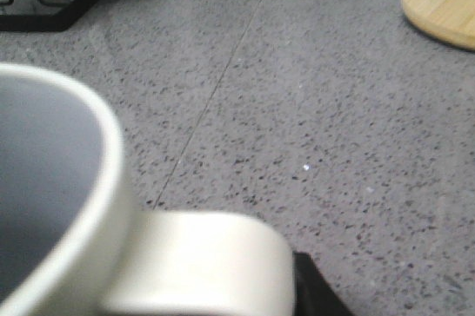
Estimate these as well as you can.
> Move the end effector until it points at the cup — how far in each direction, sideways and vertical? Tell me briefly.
Shift it 28mm to the left and 34mm up.
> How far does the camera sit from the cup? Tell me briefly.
It's about 64mm away.
